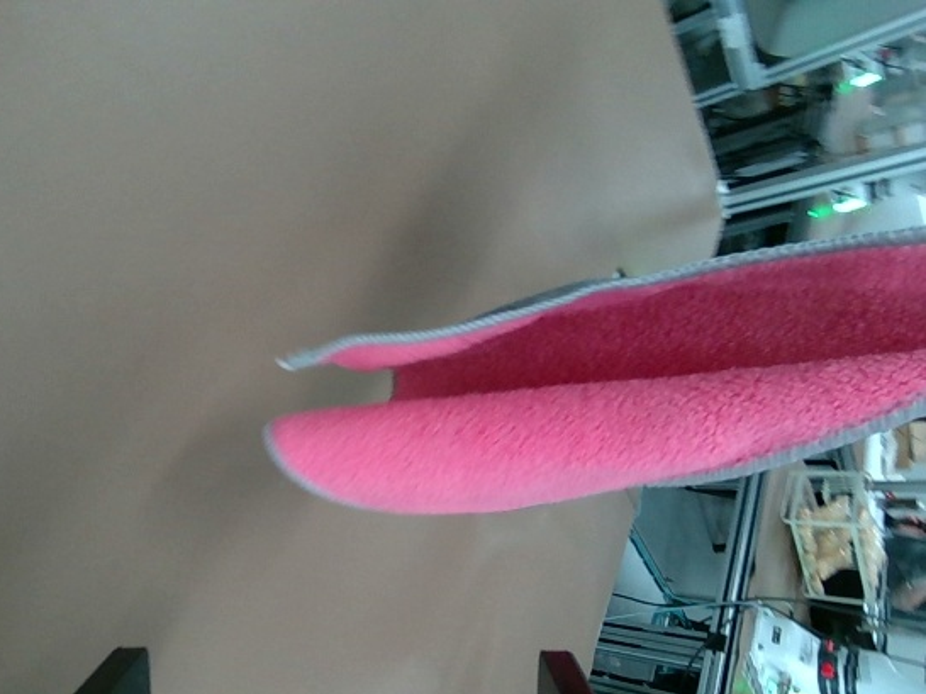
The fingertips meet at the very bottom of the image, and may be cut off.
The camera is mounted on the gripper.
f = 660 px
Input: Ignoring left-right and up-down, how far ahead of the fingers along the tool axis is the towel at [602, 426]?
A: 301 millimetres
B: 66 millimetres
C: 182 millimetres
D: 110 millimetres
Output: B
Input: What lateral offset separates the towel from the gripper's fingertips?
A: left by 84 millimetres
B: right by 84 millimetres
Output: B
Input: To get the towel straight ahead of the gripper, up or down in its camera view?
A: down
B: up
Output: B
